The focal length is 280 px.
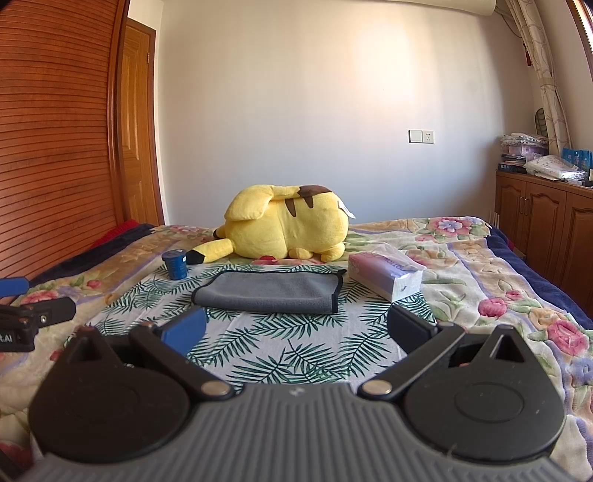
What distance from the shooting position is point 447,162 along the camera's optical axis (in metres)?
1.554

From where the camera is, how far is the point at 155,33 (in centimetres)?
150.4

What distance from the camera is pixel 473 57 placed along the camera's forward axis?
1.273 meters

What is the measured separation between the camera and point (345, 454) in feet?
0.125

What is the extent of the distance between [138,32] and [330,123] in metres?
1.674

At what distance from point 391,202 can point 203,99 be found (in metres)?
1.502

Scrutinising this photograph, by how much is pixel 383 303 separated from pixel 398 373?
473 millimetres

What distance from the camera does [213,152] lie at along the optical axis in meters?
1.812

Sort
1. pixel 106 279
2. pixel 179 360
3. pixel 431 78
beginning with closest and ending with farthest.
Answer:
1. pixel 179 360
2. pixel 106 279
3. pixel 431 78

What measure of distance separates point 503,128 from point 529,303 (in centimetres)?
160.0

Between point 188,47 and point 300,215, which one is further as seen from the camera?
point 188,47

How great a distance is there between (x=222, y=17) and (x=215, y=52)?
318 millimetres

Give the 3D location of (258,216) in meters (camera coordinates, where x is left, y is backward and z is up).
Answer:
(0.116, -0.782, 0.077)

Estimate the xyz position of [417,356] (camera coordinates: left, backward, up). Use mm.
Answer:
(-33, -66, -31)

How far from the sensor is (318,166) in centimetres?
173.5

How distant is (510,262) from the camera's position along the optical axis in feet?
2.119

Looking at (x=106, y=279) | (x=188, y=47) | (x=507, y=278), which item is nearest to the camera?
(x=507, y=278)

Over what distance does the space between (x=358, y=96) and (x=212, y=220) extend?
135.2 cm

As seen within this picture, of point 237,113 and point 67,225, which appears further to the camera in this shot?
point 237,113

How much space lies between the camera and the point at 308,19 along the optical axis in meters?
1.410

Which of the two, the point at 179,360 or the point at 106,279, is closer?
the point at 179,360

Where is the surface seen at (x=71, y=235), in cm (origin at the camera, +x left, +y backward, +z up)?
(78.7, -71.1, 2.9)

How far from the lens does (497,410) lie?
0.129ft
